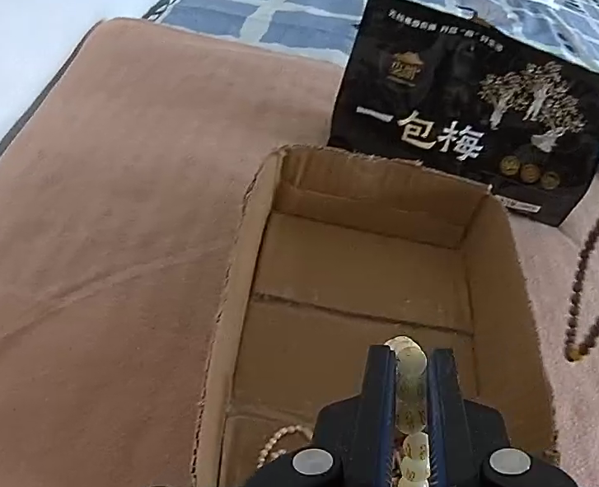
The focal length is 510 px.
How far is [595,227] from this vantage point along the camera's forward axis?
0.418 m

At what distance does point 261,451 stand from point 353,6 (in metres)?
0.684

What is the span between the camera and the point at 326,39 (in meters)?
0.620

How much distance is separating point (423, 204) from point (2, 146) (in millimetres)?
367

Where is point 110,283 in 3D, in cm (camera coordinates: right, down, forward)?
(-12.6, 2.6, 32.0)

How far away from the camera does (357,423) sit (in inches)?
3.65

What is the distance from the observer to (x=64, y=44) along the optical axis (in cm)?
46.5

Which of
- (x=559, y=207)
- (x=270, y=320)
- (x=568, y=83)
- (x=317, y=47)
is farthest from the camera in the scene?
(x=317, y=47)

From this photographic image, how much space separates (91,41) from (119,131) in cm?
15.3

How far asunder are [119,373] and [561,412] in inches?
11.25

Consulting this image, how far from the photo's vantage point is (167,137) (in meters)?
0.428

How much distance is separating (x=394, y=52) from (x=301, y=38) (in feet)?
0.874

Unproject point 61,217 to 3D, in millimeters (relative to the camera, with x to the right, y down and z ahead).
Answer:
(-180, -18, 351)

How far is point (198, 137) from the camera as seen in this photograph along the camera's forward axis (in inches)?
17.13

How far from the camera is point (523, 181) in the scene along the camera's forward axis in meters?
0.407

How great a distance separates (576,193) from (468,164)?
10.3 cm

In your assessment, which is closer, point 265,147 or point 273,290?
point 273,290

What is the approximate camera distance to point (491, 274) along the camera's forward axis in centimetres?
33.0

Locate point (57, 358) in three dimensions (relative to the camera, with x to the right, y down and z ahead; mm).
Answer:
(-150, 69, 280)

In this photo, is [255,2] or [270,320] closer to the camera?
[270,320]

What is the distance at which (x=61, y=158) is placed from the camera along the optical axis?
15.34 inches

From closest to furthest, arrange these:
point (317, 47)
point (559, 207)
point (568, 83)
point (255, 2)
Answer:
point (568, 83) < point (559, 207) < point (317, 47) < point (255, 2)

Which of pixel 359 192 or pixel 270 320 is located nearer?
pixel 270 320
